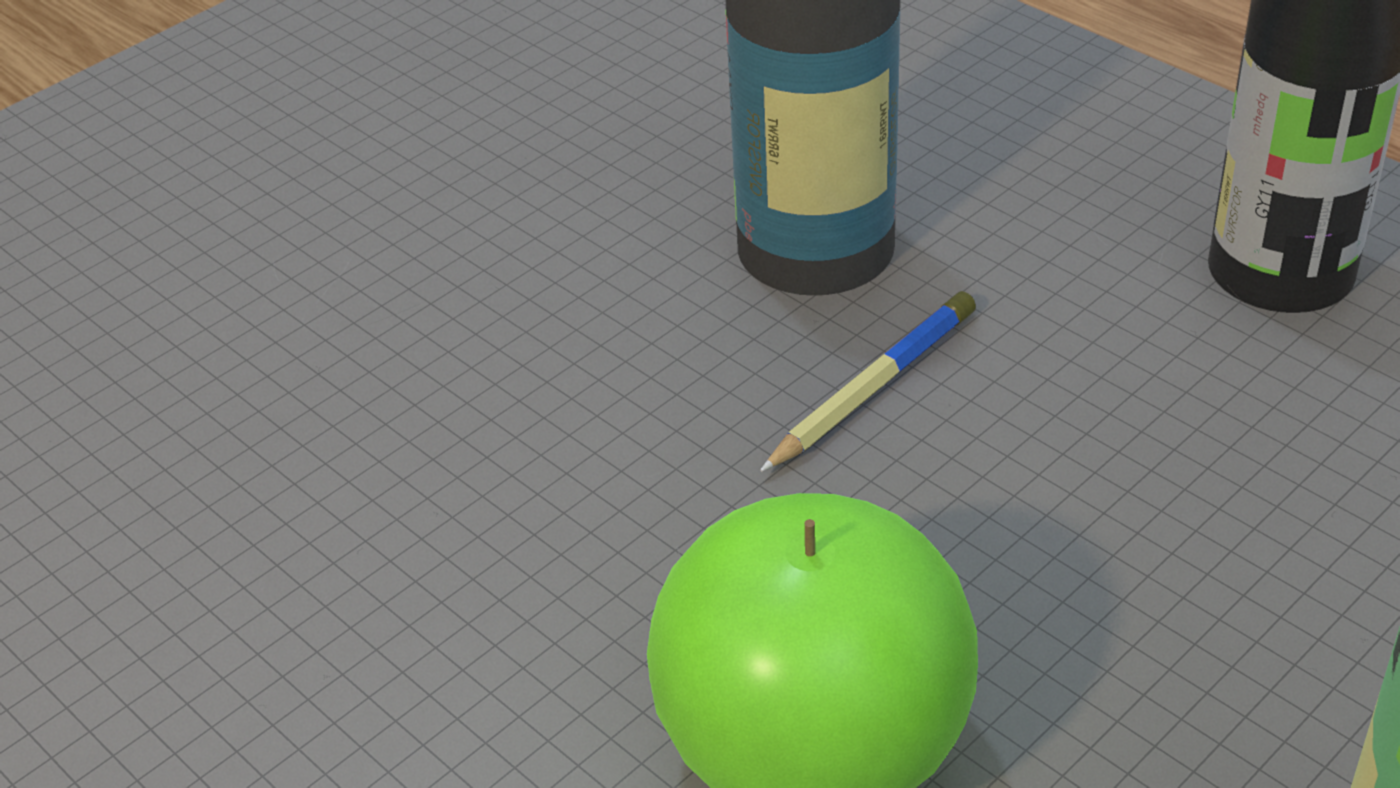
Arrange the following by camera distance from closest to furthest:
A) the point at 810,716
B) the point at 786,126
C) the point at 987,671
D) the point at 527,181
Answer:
the point at 810,716
the point at 987,671
the point at 786,126
the point at 527,181

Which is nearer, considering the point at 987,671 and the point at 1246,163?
the point at 987,671

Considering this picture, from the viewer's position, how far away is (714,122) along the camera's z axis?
2.336 feet

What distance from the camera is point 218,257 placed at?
2.188 ft

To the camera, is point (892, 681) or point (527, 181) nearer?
point (892, 681)

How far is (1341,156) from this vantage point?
1.883 feet

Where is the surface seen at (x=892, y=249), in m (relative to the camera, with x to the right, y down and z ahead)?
(0.065, -0.049, 0.645)

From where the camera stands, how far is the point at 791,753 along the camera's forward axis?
0.44 meters

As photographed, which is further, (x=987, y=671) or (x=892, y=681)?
(x=987, y=671)

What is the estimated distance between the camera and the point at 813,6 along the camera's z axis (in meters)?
0.56

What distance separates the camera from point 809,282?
63.1cm

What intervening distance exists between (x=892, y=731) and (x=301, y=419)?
0.25 metres

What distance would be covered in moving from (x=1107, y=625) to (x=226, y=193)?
0.36 m

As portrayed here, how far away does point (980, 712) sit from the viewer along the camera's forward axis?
50.5 cm

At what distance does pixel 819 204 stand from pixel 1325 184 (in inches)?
6.12

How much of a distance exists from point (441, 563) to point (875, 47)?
0.20 meters

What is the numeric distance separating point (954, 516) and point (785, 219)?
119mm

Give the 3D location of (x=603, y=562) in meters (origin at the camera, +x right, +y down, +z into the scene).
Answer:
(-0.028, 0.049, 0.551)

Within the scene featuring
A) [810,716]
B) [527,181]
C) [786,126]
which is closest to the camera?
[810,716]

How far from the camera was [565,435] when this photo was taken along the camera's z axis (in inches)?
23.28

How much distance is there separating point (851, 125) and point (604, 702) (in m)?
0.20

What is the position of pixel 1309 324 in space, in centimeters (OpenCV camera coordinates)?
(19.6, -2.2, 61.1)

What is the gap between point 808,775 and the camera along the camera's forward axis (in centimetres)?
44.0
